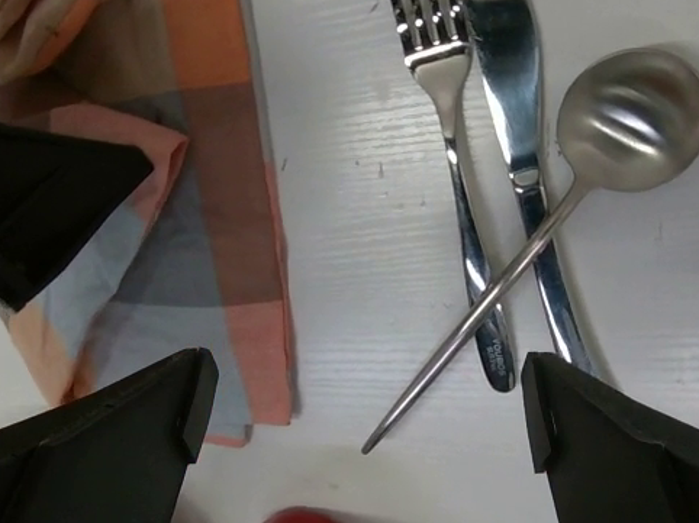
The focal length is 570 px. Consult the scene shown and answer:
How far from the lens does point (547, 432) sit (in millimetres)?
128

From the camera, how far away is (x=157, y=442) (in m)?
0.121

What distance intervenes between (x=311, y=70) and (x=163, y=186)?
0.084m

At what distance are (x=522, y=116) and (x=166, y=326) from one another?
0.208 metres

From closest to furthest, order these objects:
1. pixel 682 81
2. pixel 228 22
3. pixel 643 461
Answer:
1. pixel 643 461
2. pixel 682 81
3. pixel 228 22

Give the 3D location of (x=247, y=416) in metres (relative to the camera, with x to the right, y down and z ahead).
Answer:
(-0.055, 0.084, 0.307)

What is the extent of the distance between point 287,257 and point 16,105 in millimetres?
152

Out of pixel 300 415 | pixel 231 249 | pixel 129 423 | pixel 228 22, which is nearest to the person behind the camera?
pixel 129 423

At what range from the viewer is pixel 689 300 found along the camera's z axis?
211 millimetres

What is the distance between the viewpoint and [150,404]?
0.386 ft

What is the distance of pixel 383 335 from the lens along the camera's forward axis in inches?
10.58

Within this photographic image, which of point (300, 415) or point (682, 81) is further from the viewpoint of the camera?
point (300, 415)

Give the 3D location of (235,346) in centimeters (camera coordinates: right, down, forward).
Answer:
(-5.8, 4.4, 29.4)

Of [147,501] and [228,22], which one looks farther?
[228,22]

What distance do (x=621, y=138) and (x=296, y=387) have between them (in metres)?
0.195

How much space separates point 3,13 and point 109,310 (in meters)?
0.148

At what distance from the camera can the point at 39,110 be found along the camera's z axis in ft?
0.938

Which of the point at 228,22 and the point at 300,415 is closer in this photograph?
the point at 228,22

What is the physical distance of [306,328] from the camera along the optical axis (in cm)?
28.5

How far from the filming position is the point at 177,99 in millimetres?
264

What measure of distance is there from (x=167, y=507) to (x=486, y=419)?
0.563ft

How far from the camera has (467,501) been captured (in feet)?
0.911

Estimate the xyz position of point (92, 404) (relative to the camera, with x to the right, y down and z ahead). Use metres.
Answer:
(-0.047, 0.026, 0.105)
